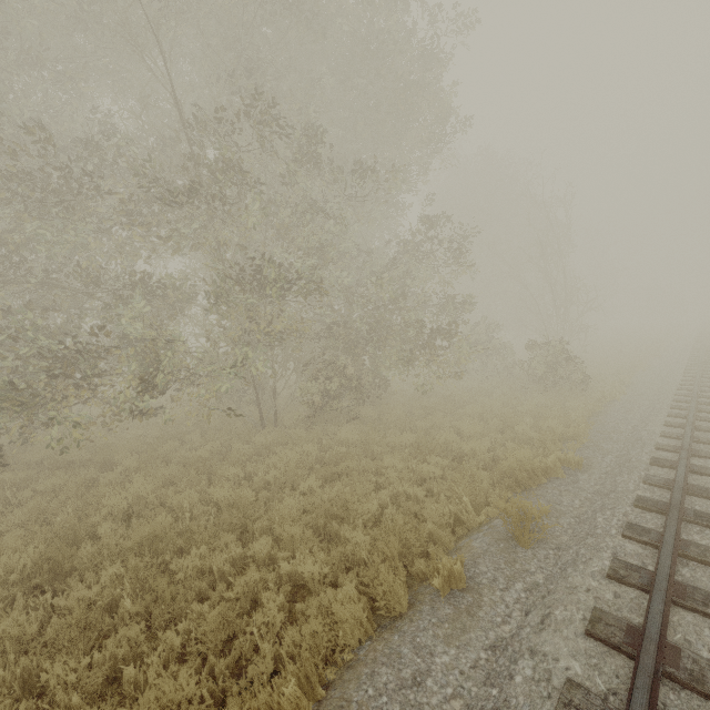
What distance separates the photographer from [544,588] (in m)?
4.16

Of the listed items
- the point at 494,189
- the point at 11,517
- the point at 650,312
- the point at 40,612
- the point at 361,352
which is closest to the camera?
the point at 40,612

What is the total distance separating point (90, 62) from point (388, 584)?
15.4m

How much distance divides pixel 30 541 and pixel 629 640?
791 centimetres

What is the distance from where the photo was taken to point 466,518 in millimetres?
6066

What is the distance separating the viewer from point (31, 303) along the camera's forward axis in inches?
366

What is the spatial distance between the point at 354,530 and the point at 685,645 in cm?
404

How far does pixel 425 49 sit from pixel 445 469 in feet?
41.1

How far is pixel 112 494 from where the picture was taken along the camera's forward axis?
6.82 m

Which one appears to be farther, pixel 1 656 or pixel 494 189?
pixel 494 189

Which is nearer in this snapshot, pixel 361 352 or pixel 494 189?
pixel 361 352

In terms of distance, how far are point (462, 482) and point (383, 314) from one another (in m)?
6.54

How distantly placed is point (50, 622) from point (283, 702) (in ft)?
12.0

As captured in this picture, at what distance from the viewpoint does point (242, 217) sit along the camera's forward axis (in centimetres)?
773

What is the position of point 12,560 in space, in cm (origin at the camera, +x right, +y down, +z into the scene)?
(-491, 295, 509)

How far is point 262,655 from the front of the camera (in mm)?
3635

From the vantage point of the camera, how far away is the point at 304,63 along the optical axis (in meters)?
12.9

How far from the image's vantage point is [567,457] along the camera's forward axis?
7.31 meters

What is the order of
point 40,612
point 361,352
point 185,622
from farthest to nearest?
point 361,352
point 40,612
point 185,622

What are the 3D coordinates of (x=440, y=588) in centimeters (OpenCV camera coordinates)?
(100, 272, 413)

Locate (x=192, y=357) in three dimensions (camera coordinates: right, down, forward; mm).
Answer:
(-3899, 67, 8516)

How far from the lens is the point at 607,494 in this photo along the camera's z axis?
19.8ft

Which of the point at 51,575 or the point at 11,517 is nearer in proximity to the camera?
the point at 51,575
